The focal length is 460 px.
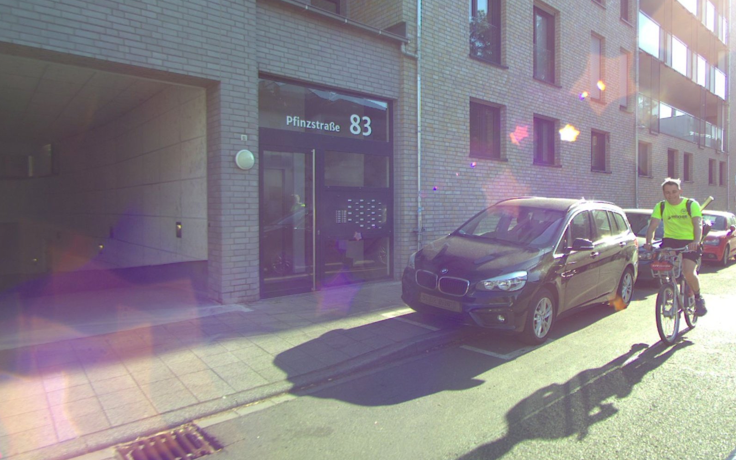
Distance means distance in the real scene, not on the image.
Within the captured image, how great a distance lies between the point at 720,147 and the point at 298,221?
932 inches

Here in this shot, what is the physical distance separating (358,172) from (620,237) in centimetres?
550

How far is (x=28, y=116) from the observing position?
36.9ft

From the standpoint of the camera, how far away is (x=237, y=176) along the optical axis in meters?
6.57

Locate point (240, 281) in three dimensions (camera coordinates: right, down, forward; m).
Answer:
(-1.80, 0.69, 6.62)

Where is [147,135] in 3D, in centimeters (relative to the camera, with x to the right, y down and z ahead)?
(-433, -179, 919)

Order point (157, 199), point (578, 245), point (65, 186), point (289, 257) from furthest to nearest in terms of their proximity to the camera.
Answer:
point (65, 186) → point (289, 257) → point (157, 199) → point (578, 245)

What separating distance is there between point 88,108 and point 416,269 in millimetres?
8864

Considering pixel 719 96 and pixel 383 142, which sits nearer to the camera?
pixel 383 142

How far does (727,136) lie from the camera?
23.8 metres

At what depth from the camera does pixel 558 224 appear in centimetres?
574

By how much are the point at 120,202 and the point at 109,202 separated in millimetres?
1020

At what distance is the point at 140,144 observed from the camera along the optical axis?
958cm

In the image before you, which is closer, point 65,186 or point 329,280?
point 329,280

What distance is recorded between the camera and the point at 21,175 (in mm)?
17897

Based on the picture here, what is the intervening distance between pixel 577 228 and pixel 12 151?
17469 mm

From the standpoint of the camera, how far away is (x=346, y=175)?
34.1 feet

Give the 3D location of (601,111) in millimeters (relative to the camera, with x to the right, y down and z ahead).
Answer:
(7285, -3529, 13809)

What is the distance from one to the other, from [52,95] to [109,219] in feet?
11.8

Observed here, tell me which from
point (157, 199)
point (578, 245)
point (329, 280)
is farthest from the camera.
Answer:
point (157, 199)

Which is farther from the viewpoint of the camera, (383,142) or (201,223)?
(383,142)

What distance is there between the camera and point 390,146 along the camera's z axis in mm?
8633

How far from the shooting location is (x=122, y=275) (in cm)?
1157
